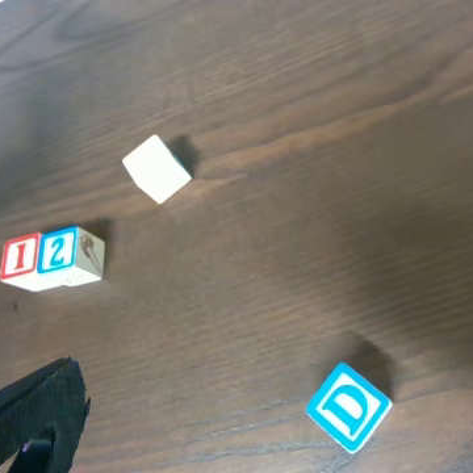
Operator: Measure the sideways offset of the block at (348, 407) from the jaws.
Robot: Estimate: 2.9 centimeters right.
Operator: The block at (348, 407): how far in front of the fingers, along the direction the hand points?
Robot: Around 7.6 centimeters forward.
